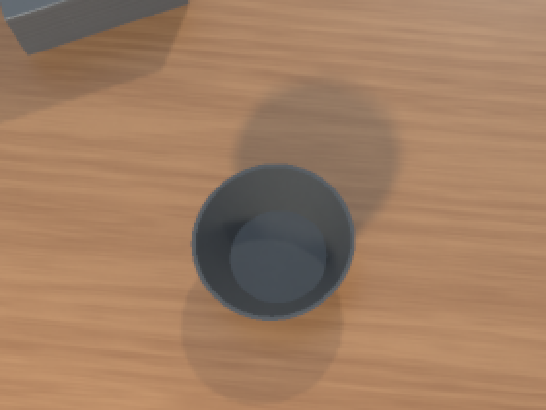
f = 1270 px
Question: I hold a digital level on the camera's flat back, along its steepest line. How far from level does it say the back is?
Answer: 19°

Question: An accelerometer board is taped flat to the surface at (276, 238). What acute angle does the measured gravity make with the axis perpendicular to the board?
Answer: 0°

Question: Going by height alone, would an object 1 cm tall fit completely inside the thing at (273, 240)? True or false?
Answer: true

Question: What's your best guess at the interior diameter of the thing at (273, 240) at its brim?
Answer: 6 cm

